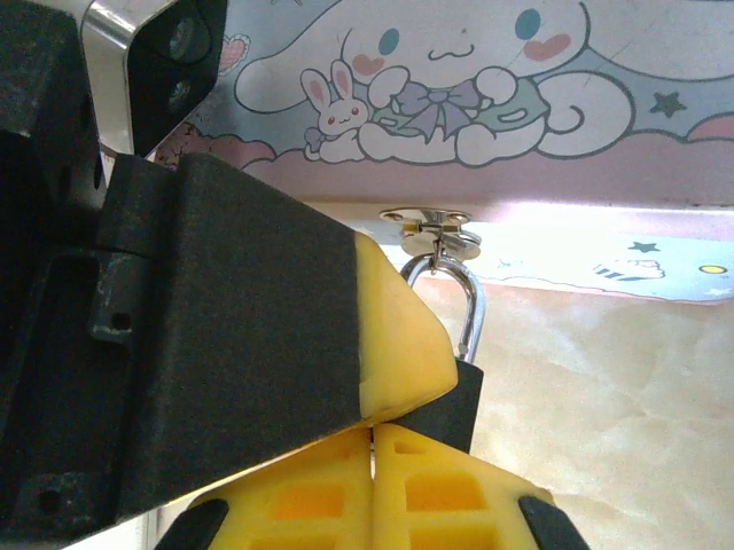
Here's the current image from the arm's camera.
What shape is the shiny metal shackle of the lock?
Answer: It is curved like an upside-down U.
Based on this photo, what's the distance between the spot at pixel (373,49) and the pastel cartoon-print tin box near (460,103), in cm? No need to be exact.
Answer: 3 centimetres
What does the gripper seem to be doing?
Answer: It seems to be handling the padlock hanging from the latch of a cartoon-print box.
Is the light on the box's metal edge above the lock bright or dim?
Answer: Bright
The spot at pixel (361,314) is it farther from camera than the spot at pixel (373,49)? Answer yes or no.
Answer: No
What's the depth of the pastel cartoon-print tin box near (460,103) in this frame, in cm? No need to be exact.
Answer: 10 centimetres
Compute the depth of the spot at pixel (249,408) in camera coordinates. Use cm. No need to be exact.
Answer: 6 centimetres
